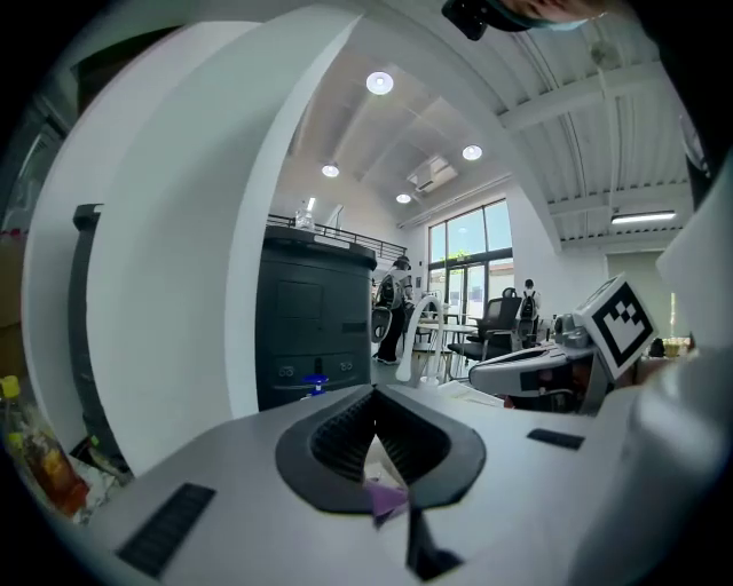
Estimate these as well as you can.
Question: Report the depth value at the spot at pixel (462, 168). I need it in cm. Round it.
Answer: Along the camera's viewing axis, the spot at pixel (462, 168) is 412 cm out.

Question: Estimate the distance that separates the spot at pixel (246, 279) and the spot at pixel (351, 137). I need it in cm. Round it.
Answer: The vector from the spot at pixel (246, 279) to the spot at pixel (351, 137) has a length of 556 cm.

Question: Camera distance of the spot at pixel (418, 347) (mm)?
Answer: Along the camera's viewing axis, the spot at pixel (418, 347) is 1615 mm out.

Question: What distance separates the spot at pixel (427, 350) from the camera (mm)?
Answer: From where the picture was taken, the spot at pixel (427, 350) is about 1540 mm away.

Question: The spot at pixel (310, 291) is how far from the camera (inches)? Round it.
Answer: The camera is separated from the spot at pixel (310, 291) by 23 in.

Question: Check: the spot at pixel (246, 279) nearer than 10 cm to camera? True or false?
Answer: false

